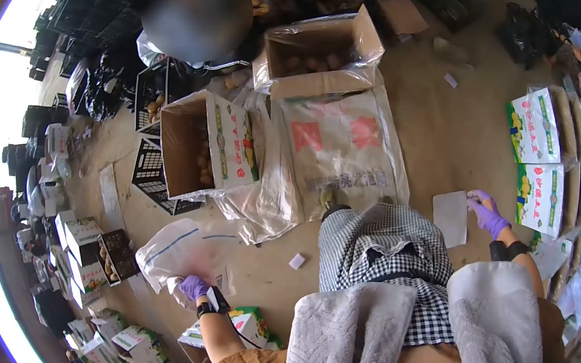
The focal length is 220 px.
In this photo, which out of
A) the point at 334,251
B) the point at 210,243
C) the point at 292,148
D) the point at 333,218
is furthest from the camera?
the point at 292,148

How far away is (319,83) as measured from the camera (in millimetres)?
848

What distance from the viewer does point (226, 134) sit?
97.2 cm

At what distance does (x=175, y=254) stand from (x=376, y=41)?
1.03 meters

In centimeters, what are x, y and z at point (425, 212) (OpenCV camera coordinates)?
(75.8, 18.0, 107.3)

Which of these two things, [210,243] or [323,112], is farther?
[323,112]

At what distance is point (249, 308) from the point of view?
1.31 metres

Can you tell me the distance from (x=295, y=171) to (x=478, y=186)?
113.0cm

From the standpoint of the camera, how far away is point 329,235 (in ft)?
2.07

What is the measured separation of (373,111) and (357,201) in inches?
19.69

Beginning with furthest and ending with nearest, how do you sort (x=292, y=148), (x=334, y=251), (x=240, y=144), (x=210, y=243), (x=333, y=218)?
(x=292, y=148), (x=240, y=144), (x=333, y=218), (x=210, y=243), (x=334, y=251)

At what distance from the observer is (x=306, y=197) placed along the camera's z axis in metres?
1.23

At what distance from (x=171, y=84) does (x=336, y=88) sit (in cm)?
99.0

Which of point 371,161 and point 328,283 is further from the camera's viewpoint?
point 371,161

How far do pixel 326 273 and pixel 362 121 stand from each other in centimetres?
88.1

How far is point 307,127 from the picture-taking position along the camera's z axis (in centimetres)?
120.7

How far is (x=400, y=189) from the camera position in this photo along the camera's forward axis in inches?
43.39

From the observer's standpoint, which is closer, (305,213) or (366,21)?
(366,21)

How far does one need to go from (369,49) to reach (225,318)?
103.3 cm

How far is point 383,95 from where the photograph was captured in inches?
42.21

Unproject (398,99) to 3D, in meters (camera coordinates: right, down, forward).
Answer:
(0.617, -0.470, 1.098)

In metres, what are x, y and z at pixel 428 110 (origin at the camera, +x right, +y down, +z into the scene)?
(0.782, -0.406, 1.030)

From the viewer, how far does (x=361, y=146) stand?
1.15 meters
